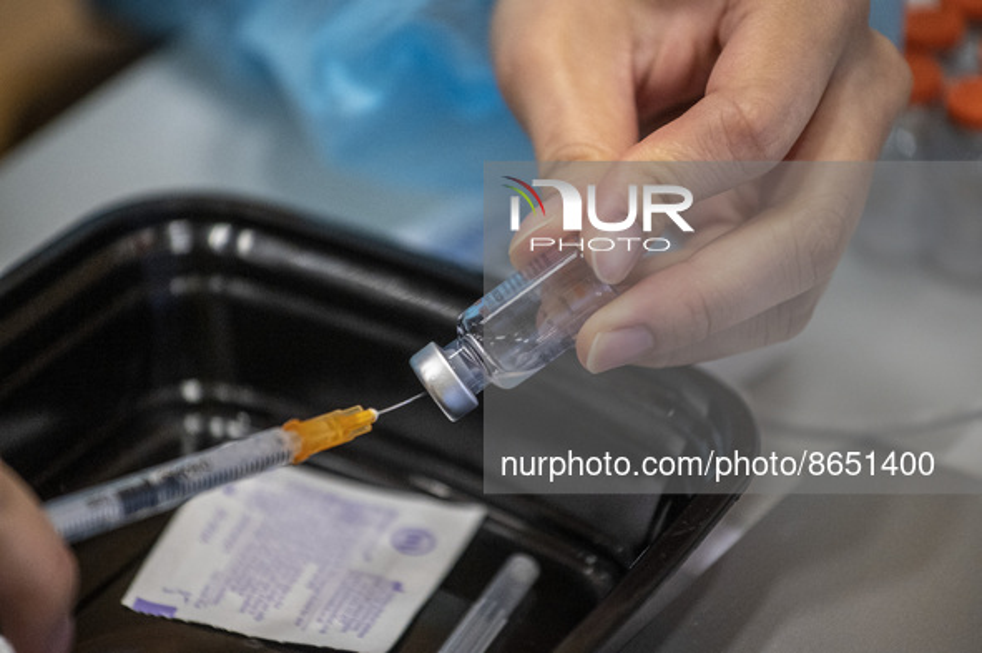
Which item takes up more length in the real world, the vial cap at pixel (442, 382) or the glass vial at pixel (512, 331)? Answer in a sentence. I think the glass vial.
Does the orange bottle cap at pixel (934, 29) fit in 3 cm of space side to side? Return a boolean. true
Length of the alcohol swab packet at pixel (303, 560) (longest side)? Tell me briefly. Around 7.0 cm, longest side.
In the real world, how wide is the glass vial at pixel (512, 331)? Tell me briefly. Best guess: 1.8 cm.
